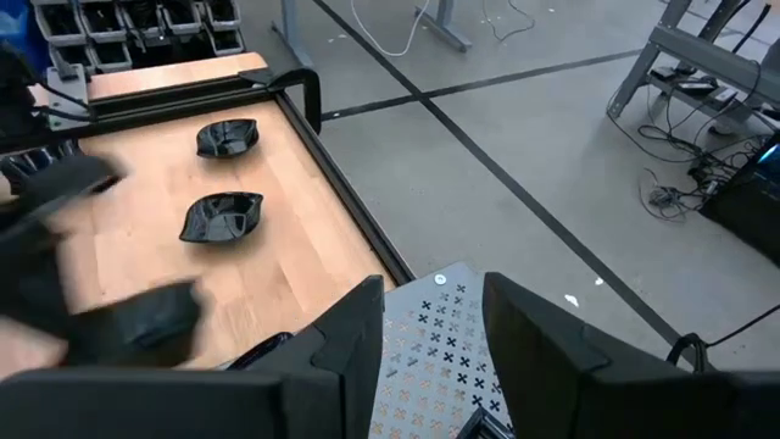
Determine the physical width of the small black plate located at (223, 215). Measure in inches. Number only. 3.4
